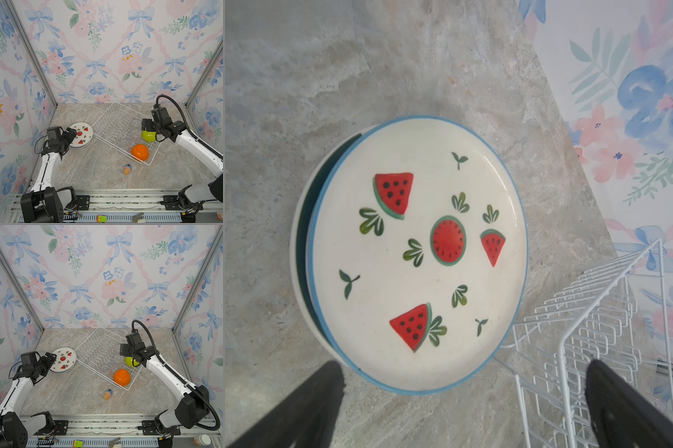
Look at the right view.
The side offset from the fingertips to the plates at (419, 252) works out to 0.035 m left.
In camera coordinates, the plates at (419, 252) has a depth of 0.205 m.
